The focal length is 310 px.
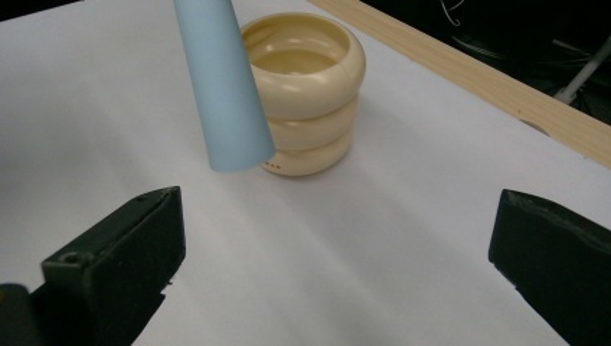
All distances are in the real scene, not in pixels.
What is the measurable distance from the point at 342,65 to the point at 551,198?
0.689 ft

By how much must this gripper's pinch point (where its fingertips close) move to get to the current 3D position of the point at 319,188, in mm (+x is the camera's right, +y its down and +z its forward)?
(3, 6, 151)

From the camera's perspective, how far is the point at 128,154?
0.935 ft

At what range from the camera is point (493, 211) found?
251 millimetres

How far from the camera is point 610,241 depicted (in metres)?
0.061

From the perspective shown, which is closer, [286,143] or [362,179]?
[286,143]

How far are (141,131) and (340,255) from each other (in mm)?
222

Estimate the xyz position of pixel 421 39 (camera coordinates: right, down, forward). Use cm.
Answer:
(16.4, -18.7, 43.8)

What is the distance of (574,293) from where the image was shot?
0.210ft

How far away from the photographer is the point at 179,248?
85mm

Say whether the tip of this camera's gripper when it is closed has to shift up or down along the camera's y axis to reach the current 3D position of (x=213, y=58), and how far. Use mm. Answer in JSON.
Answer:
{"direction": "up", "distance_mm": 52}

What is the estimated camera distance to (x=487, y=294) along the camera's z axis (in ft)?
0.690

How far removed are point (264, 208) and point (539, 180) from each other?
23.8 centimetres

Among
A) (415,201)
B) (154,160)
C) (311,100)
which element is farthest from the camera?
(154,160)

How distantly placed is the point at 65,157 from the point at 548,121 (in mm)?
491

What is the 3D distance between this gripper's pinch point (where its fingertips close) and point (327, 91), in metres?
0.107

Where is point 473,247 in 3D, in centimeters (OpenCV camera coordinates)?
(12.5, 5.5, 23.2)

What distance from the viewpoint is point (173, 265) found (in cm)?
8.2

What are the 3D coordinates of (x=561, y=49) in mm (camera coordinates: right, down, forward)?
(1205, -579, 1463)

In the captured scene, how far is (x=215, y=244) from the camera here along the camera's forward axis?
0.234m

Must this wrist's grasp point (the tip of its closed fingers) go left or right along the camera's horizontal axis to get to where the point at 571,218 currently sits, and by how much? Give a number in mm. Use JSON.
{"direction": "right", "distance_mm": 49}

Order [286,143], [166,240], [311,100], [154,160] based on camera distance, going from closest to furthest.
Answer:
[166,240] < [311,100] < [286,143] < [154,160]

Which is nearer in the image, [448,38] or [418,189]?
[418,189]

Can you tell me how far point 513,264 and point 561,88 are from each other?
1745mm

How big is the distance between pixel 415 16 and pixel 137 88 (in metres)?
1.472

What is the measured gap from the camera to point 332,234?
238mm

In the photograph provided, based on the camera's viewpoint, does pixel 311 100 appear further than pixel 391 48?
No
